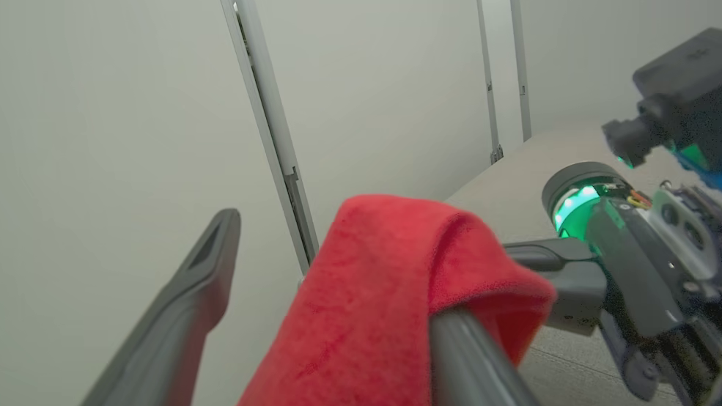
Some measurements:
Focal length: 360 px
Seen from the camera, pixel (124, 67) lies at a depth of 53 centimeters.
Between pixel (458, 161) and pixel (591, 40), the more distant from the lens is pixel (458, 161).
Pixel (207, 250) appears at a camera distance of 8 centimeters.
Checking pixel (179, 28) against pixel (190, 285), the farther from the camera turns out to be pixel (179, 28).
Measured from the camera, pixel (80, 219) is 50 centimeters away.
